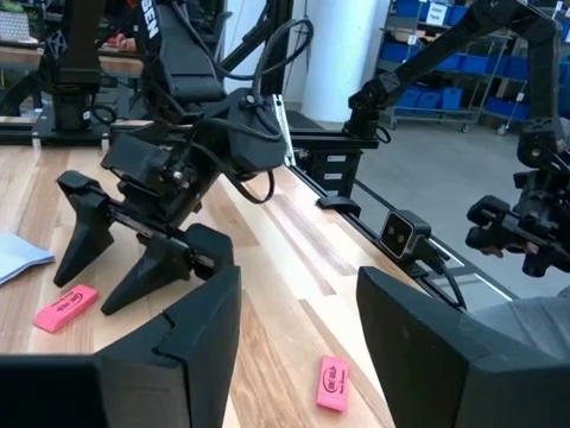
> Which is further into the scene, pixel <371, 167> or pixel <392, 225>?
Pixel <371, 167>
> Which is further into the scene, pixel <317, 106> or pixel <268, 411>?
Pixel <317, 106>
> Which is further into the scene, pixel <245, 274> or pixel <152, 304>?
Pixel <245, 274>
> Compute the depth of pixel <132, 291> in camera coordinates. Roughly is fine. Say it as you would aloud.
Thirty-one centimetres
